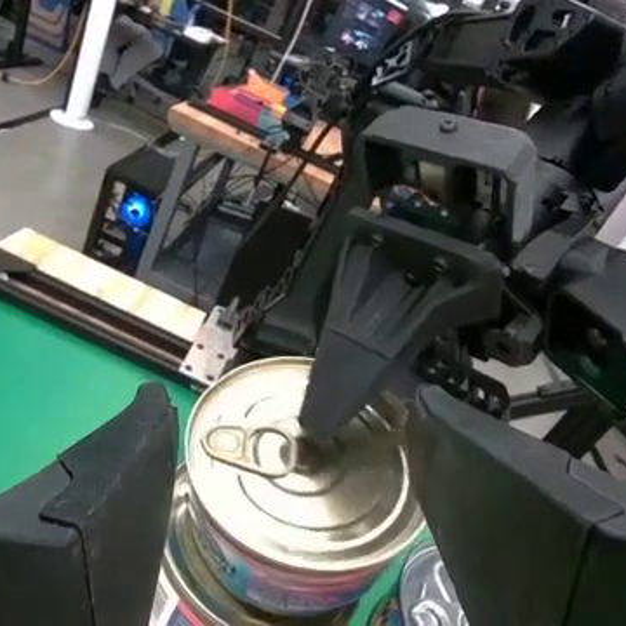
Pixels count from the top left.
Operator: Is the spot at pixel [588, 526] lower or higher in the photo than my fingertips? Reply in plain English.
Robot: The spot at pixel [588, 526] is lower in the photo.
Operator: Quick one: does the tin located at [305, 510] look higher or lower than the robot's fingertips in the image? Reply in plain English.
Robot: In the image, the tin located at [305, 510] appears lower than the robot's fingertips.
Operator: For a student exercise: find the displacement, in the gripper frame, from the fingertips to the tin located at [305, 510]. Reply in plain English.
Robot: The gripper-frame move from the fingertips to the tin located at [305, 510] is 10 mm right, 58 mm down and 44 mm forward.
